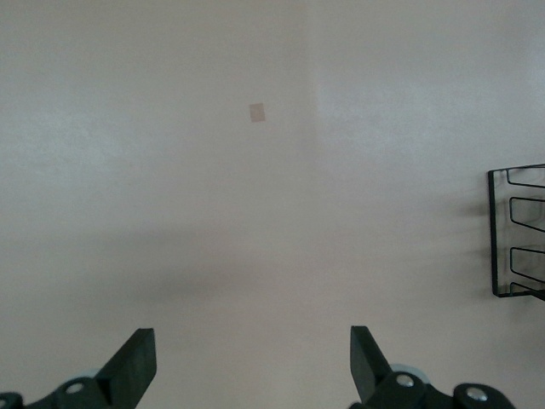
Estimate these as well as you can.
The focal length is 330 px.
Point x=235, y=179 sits 56.8 cm from the camera.
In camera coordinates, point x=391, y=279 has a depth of 58.5 cm.
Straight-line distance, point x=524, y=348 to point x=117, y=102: 84.5 cm.
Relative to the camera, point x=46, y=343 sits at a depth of 60.3 cm.
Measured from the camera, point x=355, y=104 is 55.4 cm away.
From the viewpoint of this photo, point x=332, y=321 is 59.4 cm away.
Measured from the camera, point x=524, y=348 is 59.8 cm away.
